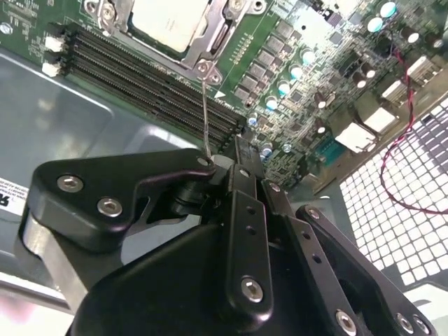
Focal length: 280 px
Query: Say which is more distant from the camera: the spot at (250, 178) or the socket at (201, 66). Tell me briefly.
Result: That would be the socket at (201, 66).
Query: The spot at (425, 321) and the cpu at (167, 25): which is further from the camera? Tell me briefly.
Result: the cpu at (167, 25)
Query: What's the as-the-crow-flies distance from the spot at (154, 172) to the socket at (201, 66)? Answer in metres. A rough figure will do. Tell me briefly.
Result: Approximately 0.13 metres.
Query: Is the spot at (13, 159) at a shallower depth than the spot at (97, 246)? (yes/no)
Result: No
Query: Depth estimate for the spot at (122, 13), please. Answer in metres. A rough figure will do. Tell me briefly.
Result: It's roughly 0.18 metres from the lens.
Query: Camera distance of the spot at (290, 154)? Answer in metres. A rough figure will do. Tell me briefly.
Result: Depth: 0.25 metres.
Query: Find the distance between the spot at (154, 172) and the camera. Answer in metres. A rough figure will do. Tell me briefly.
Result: Around 0.09 metres.
